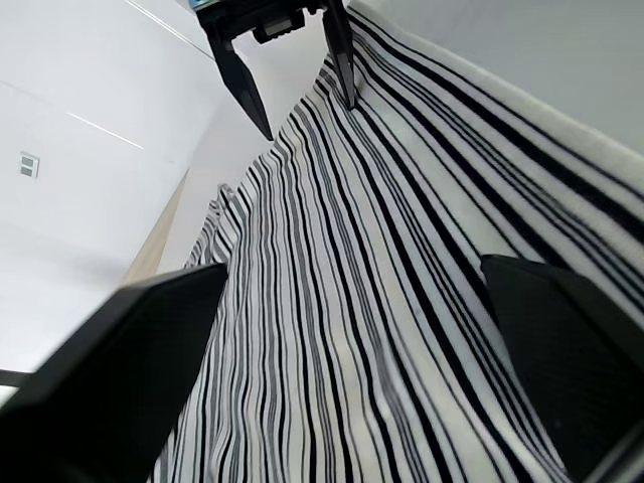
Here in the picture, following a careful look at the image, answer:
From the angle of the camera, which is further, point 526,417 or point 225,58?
point 225,58

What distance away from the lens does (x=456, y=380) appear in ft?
0.384

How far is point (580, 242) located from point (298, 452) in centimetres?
16.2

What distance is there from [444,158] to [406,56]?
9.5 centimetres

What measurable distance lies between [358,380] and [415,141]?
13.3 centimetres

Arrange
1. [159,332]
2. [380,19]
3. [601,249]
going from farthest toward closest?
[380,19], [601,249], [159,332]

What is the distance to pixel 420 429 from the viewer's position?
4.72 inches

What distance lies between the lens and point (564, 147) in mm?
113

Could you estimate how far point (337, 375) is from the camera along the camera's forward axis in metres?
0.162

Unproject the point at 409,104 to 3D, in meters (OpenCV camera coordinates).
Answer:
(0.046, -0.093, 0.185)

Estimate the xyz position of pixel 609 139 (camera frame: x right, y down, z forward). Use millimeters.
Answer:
(94, -40, 103)

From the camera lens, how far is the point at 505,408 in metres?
0.104

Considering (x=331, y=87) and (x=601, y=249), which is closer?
(x=601, y=249)

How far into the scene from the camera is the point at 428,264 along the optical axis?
142 millimetres

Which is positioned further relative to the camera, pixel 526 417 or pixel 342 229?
pixel 342 229

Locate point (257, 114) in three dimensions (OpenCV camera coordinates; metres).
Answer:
(-0.054, -0.102, 0.216)

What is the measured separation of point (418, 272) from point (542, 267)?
0.072 m

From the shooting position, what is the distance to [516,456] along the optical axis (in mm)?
97

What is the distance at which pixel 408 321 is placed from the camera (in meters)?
0.141

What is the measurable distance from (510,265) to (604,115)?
7.7 centimetres

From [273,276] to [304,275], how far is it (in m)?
0.046

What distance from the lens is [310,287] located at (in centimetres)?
20.7

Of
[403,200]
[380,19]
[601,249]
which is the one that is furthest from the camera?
[380,19]
